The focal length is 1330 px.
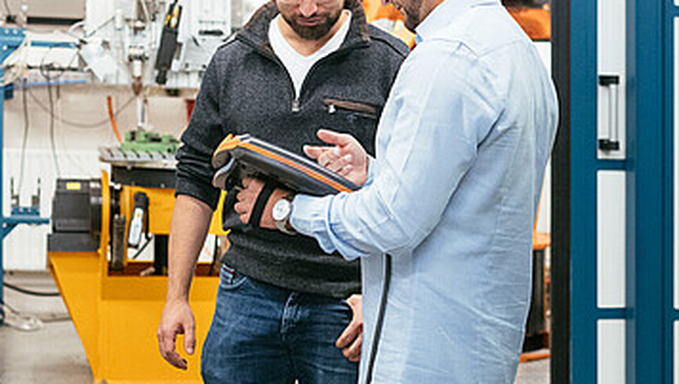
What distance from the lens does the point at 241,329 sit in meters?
2.43

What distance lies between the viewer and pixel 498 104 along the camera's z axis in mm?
1961

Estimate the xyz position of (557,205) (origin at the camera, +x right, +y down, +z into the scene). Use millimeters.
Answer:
(680, 41, 4227)

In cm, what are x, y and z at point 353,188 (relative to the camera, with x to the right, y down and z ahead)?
(2, -1, 212)

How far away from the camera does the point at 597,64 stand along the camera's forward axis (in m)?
4.21

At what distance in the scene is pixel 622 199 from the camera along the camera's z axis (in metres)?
4.26

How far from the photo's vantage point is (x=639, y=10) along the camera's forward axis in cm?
418

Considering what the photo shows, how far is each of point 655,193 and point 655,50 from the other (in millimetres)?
444

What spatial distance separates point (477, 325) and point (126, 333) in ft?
12.1

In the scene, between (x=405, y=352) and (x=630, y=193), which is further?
(x=630, y=193)

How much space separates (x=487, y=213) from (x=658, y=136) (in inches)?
93.4

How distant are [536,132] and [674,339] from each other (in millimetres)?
2385

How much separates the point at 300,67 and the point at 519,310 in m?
0.70

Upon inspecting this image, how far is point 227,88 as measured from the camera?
99.8 inches

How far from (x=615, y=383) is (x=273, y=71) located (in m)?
2.20

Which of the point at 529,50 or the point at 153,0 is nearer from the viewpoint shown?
the point at 529,50

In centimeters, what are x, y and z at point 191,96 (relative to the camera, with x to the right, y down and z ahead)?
(-93, -60, 833)

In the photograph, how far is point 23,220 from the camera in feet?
22.9

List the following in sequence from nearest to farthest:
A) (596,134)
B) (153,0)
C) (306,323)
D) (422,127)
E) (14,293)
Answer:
(422,127)
(306,323)
(596,134)
(153,0)
(14,293)

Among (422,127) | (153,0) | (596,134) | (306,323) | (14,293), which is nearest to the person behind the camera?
(422,127)

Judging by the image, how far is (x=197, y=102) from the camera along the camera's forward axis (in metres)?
2.59

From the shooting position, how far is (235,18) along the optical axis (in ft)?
19.6

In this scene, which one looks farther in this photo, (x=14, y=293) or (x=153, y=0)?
(x=14, y=293)
